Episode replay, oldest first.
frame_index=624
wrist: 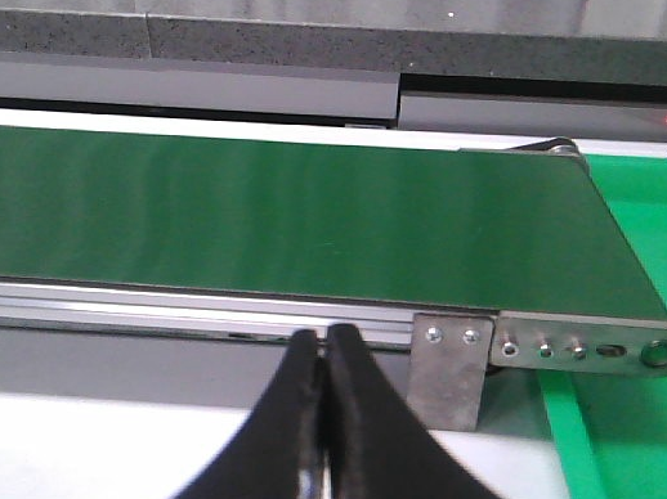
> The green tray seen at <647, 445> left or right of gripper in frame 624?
Right.
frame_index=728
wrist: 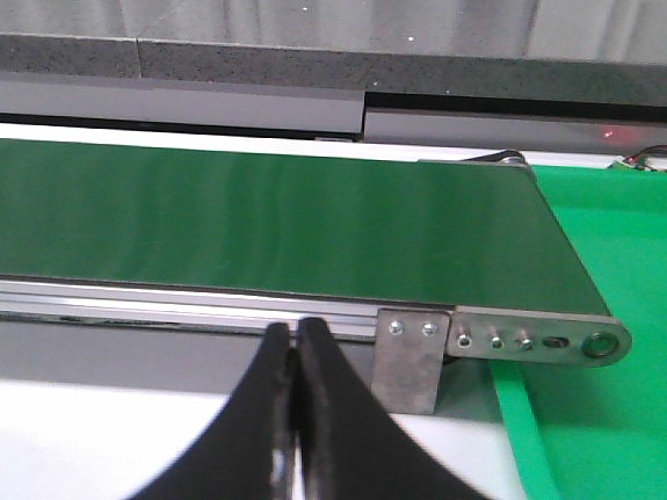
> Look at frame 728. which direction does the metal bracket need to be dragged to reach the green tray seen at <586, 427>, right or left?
Right.
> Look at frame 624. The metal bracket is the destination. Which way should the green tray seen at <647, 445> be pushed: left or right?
Left.
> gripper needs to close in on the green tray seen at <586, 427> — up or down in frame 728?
Down.
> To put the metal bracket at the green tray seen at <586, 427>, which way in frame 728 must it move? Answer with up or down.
Down.
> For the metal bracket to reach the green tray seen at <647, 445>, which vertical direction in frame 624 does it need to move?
Down.
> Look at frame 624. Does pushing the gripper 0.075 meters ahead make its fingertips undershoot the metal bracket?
Yes.
